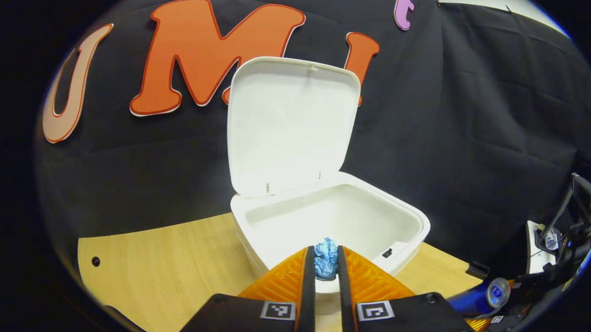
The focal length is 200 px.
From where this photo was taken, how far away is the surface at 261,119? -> The depth is 9.4 in.
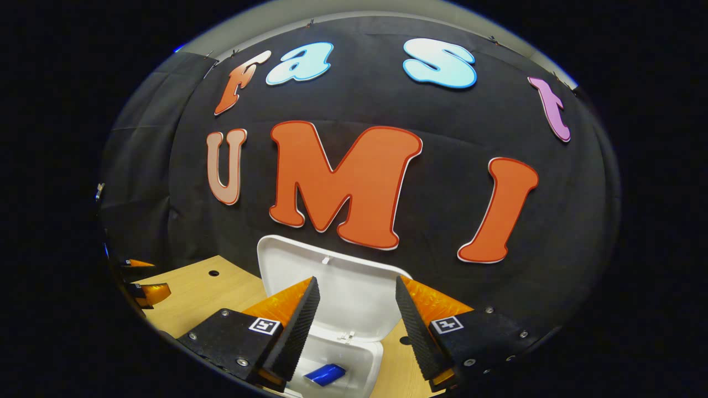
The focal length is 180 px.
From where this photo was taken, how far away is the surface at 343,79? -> The depth is 11.8 in.
